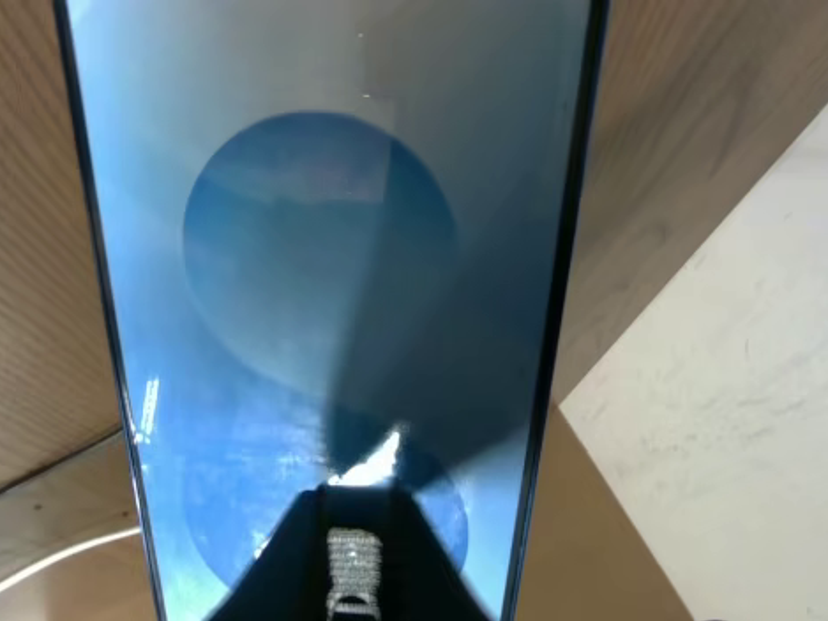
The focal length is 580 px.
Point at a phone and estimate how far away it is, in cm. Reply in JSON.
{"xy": [332, 143], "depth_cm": 8.5}
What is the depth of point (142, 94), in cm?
8.2
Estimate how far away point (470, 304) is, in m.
0.094
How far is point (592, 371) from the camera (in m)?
0.754
